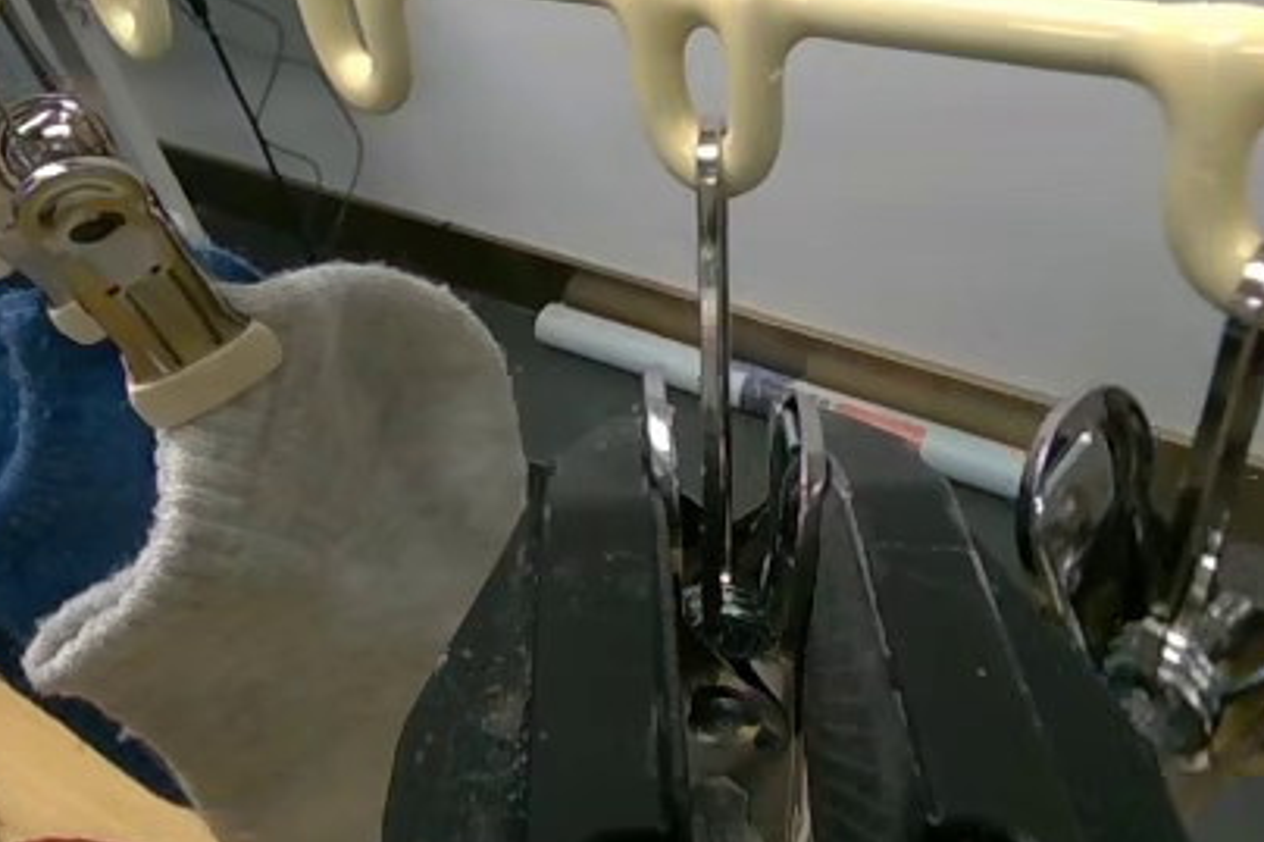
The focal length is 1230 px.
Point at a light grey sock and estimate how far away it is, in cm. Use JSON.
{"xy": [339, 505], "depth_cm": 15.5}
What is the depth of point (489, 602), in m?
0.08
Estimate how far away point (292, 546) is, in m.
0.15
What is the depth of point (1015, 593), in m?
0.07
